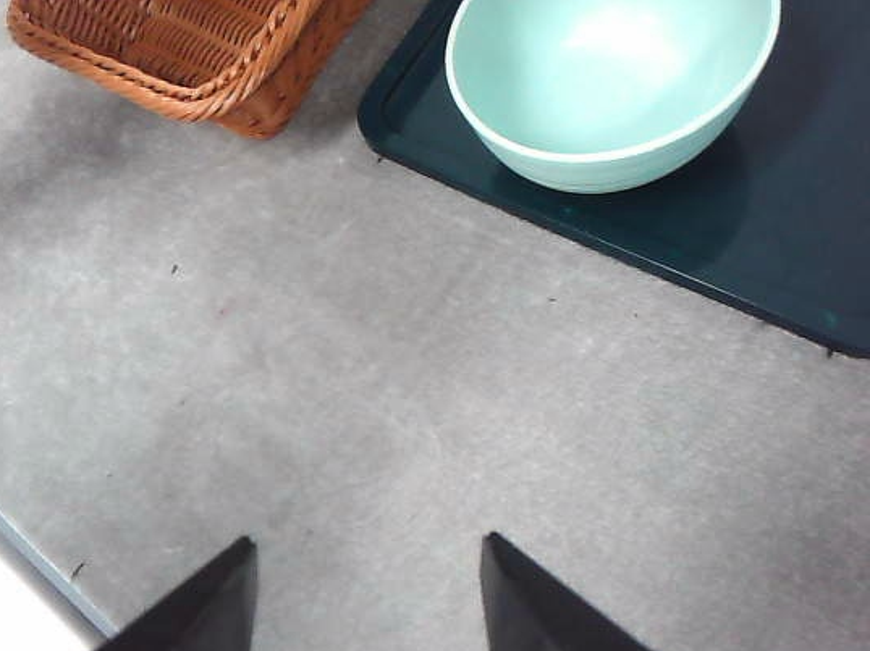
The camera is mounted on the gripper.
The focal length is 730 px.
Suppose you trimmed away the right half of the picture. Would most of the tray @ x=789, y=241 remain? Return JSON. Answer: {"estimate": "no"}
If the tray @ x=789, y=241 were pushed a little toward the right edge of the frame, would it get farther from the centre? Return JSON. Answer: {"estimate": "yes"}
